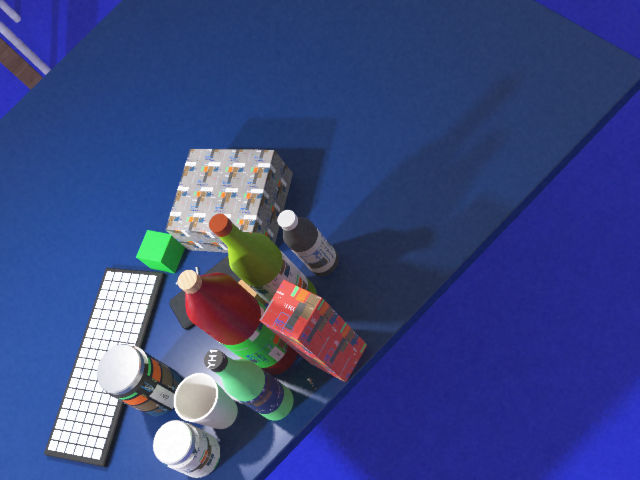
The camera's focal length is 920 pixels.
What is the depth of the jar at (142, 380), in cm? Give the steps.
Physical span ~ 13.7 cm
Opposite edges: (101, 360), (173, 396)
Span in pixels = sqrt((173 - 101)**2 + (396 - 360)**2) = 80 px
Depth = focal length * physical span / span in pixels = 920 * 13.7 / 80 = 157.6 cm
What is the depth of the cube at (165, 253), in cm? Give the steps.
Physical span ~ 7.4 cm
Opposite edges: (142, 244), (180, 259)
Span in pixels = sqrt((180 - 142)**2 + (259 - 244)**2) = 41 px
Depth = focal length * physical span / span in pixels = 920 * 7.4 / 41 = 166.0 cm
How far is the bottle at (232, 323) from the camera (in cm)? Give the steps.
Physical span ~ 8.4 cm
Opposite edges: (219, 341), (253, 296)
Span in pixels = sqrt((253 - 219)**2 + (341 - 296)**2) = 56 px
Depth = focal length * physical span / span in pixels = 920 * 8.4 / 56 = 138.0 cm
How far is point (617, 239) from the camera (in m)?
2.268
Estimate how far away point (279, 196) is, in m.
1.644
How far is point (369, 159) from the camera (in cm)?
164.3
